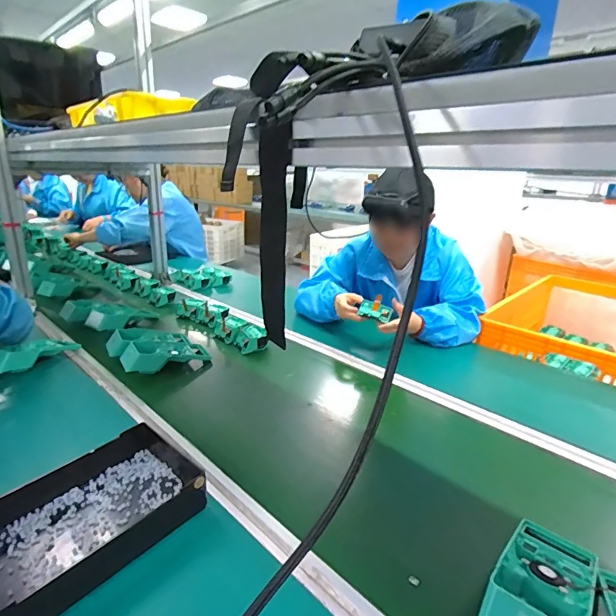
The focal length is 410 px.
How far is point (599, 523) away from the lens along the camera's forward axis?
914 millimetres

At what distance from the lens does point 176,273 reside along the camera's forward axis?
1.55m

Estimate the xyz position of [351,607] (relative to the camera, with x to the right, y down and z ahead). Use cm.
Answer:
(4.4, 31.1, 43.7)

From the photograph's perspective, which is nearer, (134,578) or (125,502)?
(134,578)

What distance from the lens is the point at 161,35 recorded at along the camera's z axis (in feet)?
4.11

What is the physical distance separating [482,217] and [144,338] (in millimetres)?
1492

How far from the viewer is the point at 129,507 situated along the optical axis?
0.53m

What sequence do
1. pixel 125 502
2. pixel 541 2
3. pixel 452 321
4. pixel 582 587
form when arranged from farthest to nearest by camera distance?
pixel 541 2 > pixel 452 321 > pixel 125 502 > pixel 582 587

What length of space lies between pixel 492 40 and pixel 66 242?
2.02 meters

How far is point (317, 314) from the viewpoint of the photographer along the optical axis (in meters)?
1.13

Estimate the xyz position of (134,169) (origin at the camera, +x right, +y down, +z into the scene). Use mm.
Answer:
(-575, -460, 1317)

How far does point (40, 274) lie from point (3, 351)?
2.413ft

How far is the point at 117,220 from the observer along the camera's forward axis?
5.890 ft

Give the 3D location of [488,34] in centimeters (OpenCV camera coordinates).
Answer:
(14.3, -21.8, 32.5)

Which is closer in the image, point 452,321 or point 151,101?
point 151,101

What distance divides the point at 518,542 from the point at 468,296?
71.2 cm

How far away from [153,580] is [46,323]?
957mm

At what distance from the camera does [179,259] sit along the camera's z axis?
6.387 ft

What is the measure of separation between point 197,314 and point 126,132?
2.088 ft

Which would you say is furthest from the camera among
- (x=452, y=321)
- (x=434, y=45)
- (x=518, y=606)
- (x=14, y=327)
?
(x=452, y=321)

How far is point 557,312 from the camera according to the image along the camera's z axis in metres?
1.52

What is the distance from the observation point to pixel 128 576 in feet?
1.50

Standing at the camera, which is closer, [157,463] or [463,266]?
[157,463]
